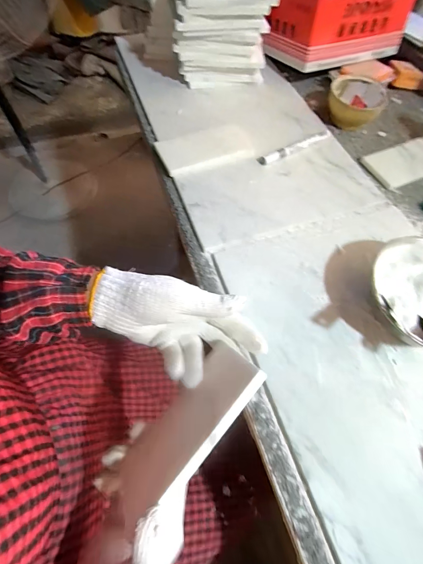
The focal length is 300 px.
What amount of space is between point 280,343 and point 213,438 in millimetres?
159

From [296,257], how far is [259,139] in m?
0.236

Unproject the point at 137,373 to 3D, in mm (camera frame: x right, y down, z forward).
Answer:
(-111, 138, 450)

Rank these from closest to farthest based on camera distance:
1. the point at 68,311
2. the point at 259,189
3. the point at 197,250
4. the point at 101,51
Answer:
the point at 68,311 → the point at 197,250 → the point at 259,189 → the point at 101,51

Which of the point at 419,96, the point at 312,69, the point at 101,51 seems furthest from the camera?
the point at 101,51

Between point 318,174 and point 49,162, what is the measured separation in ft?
5.016

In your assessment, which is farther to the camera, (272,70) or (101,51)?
(101,51)

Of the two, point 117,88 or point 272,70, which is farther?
point 117,88

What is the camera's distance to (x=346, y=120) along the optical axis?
54.0cm

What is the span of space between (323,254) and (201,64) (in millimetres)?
427

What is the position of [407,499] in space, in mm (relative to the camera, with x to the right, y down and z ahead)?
(191, 211, 289)

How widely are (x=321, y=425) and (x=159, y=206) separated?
1.400 metres

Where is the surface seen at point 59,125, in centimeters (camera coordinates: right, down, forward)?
(-95.9, -98.6, 188.8)

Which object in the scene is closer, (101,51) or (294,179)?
(294,179)

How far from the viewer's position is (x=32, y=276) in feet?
0.848

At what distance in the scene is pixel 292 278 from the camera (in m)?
0.396

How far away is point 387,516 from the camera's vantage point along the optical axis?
0.281m

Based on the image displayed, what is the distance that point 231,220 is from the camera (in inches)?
17.11

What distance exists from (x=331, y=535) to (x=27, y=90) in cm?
244.2

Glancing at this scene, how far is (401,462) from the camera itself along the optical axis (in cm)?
30.3

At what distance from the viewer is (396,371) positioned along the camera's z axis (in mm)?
345

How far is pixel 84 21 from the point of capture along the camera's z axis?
1.536 m

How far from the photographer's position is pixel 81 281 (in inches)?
10.47
